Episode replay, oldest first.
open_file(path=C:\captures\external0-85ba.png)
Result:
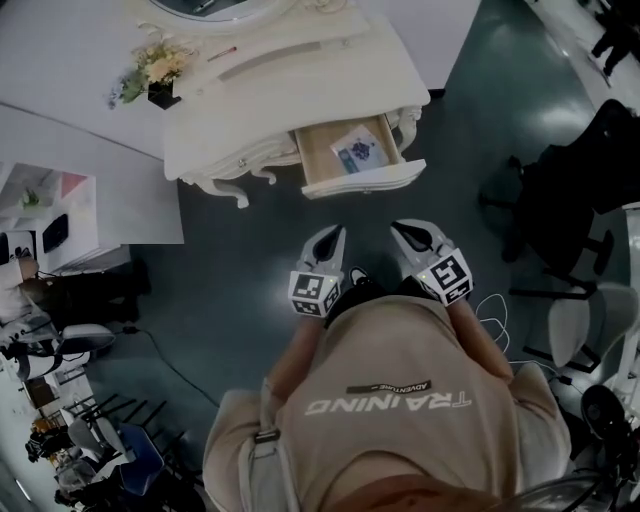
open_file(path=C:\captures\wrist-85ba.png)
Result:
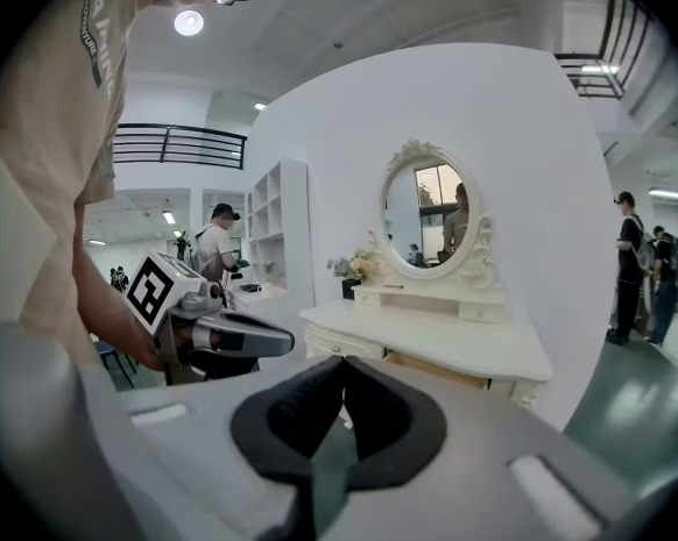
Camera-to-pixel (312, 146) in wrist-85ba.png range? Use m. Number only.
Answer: 1.44
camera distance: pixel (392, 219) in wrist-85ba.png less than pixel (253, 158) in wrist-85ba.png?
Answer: yes
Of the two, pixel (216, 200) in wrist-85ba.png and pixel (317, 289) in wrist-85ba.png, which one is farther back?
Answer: pixel (216, 200) in wrist-85ba.png
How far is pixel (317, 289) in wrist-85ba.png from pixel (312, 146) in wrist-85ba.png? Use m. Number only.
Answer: 1.34
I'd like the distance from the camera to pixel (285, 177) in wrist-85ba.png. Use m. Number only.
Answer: 1.40
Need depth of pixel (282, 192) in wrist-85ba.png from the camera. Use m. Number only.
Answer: 1.39
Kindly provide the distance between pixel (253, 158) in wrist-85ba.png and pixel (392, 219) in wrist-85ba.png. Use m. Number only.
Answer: 2.93
